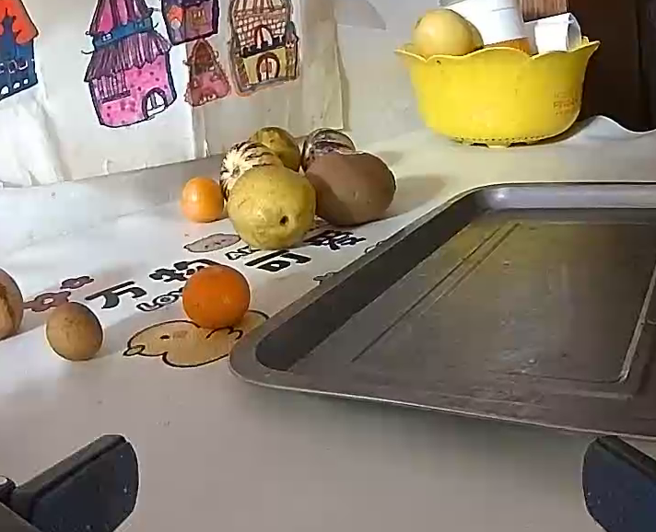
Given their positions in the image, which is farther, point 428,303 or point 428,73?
point 428,73

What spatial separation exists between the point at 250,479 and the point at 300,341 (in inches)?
3.71

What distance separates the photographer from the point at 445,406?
219mm

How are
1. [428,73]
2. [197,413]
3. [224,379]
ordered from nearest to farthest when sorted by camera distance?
[197,413] < [224,379] < [428,73]

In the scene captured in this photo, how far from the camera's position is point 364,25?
2.313 ft

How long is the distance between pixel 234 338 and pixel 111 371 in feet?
0.199

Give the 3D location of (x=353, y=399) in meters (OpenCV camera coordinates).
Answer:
(0.009, 0.046, 0.235)

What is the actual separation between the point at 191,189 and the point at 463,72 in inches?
10.95

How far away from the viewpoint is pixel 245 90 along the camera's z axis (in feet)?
2.007

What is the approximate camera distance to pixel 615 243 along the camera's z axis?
1.238ft

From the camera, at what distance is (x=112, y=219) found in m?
0.549

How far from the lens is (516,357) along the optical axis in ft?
0.893

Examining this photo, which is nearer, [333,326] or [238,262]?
[333,326]

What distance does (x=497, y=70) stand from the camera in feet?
1.978

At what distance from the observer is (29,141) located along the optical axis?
482 mm

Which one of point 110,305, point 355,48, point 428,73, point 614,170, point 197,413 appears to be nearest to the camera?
point 197,413

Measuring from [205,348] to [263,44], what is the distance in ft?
1.273

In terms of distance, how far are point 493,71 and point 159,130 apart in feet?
0.990

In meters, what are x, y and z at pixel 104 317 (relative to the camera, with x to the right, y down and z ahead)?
(-0.121, 0.027, 0.361)

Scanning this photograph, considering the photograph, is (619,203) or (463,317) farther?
(619,203)

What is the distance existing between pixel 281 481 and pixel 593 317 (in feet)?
0.536

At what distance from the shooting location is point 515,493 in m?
0.195

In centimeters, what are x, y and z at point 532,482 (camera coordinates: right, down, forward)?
(6.2, 6.7, 19.8)
